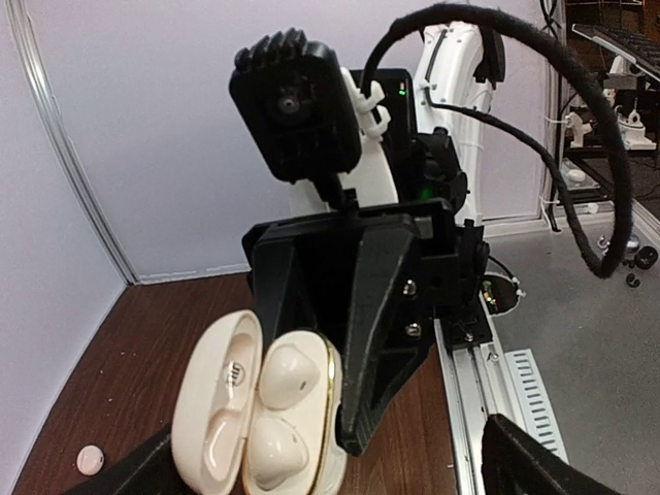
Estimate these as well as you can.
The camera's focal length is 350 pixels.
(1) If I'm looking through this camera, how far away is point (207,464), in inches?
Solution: 2.8 inches
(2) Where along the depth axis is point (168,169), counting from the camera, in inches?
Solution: 25.6 inches
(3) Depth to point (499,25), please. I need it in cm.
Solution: 7.2 centimeters
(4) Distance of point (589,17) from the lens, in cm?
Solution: 38.7 centimeters
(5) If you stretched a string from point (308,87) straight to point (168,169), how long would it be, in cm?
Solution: 66.4 centimeters
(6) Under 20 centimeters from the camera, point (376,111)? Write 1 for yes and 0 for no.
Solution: 1
